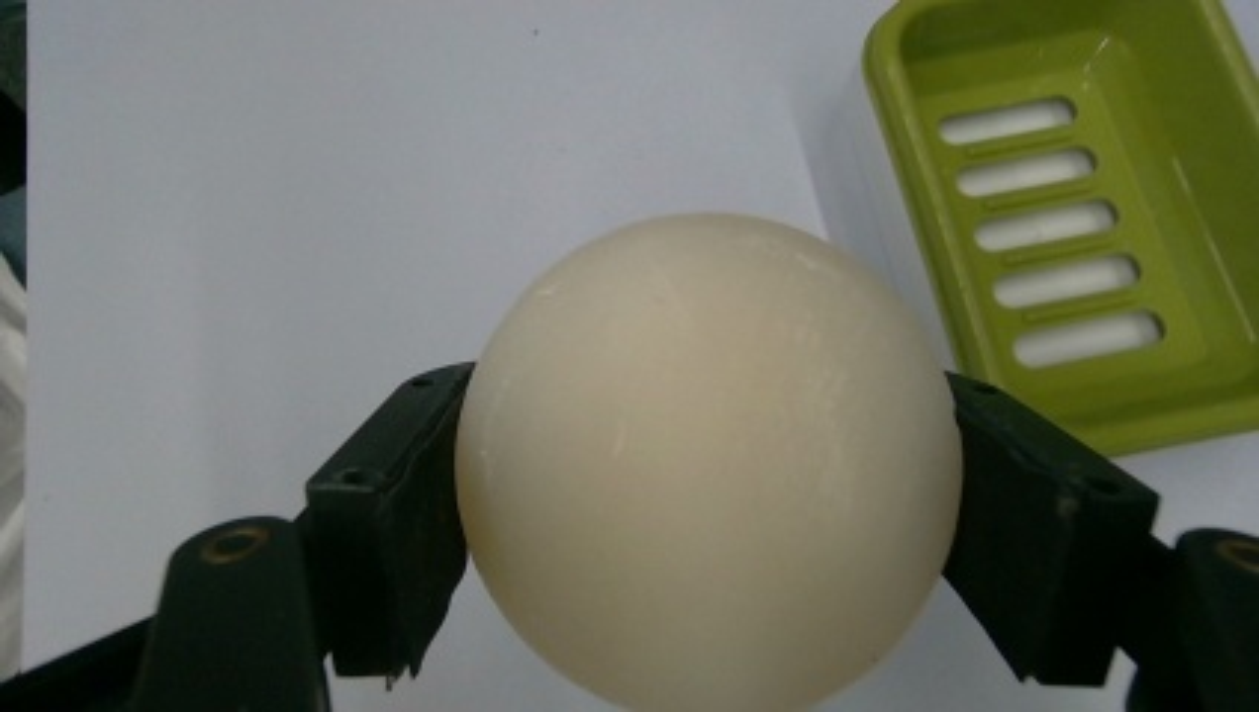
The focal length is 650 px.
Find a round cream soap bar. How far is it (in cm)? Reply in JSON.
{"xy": [711, 455], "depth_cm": 6.6}
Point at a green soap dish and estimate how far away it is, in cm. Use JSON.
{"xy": [1067, 108], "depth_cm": 19.4}
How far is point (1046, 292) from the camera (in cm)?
18.3
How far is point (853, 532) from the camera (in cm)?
6.7
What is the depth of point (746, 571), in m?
0.066
